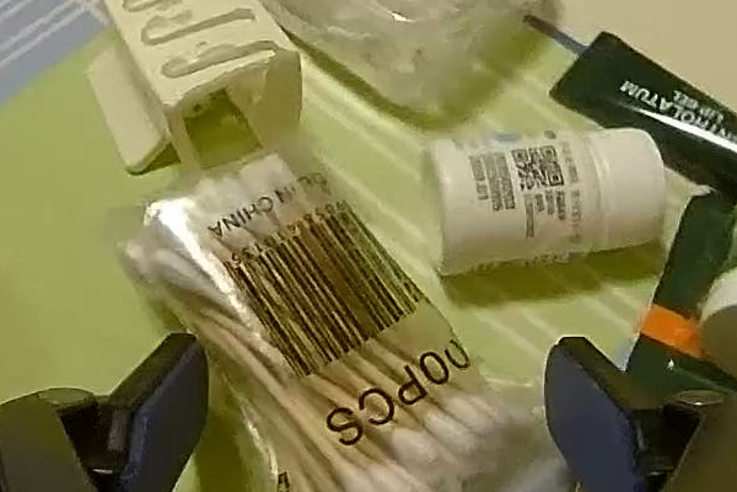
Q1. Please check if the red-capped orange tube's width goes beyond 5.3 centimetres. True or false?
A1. I don't see any red-capped orange tube in this image.

Q2. Can you see the white bottle? True or false?
A2. true

Q3. Tell me how far into the scene the dark tube seen at (686, 122) sits, measured from the camera. Give it in centimeters. Tell me briefly.
A3. That's 21.0 centimetres.

